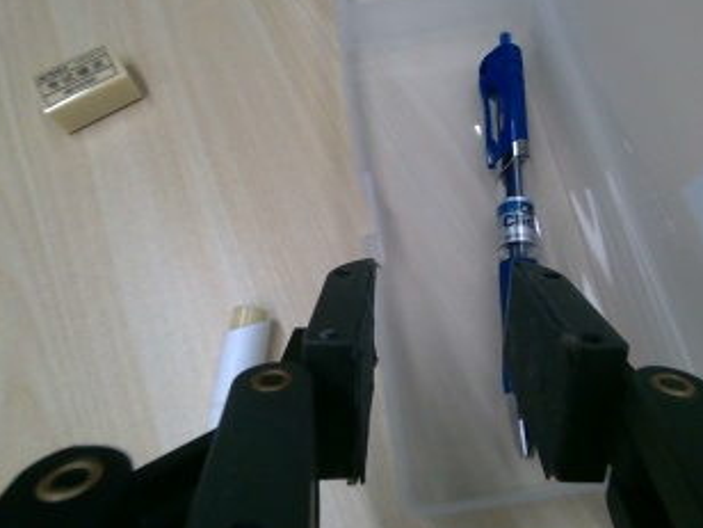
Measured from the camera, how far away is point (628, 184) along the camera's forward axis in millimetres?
161

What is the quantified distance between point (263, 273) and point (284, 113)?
0.216 feet

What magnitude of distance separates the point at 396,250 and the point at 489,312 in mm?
36

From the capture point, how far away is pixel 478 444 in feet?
0.443

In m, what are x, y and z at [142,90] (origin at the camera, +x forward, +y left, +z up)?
(0.204, 0.082, 0.069)

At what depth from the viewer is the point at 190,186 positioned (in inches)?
7.17

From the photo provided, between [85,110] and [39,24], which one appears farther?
[39,24]

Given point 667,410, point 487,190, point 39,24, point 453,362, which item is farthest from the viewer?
point 39,24

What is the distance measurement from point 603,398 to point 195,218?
0.145 m

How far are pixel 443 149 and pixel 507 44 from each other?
0.046 m

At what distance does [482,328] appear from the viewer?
148 millimetres

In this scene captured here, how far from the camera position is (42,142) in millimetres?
199

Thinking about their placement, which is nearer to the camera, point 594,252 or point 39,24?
point 594,252

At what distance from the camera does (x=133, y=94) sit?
0.650 ft

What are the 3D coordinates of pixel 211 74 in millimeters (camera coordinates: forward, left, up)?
(203, 56, 76)

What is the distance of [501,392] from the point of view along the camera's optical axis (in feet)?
0.458

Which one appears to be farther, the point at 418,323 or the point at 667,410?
the point at 418,323

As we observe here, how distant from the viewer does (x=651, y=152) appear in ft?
0.538

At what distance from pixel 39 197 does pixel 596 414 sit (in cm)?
19.5

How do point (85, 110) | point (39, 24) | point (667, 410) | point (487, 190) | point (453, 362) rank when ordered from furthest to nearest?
point (39, 24) > point (85, 110) > point (487, 190) > point (453, 362) > point (667, 410)

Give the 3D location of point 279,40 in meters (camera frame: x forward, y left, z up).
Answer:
(0.207, 0.029, 0.092)

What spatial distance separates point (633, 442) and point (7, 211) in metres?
0.207

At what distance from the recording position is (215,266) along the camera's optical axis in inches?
6.60
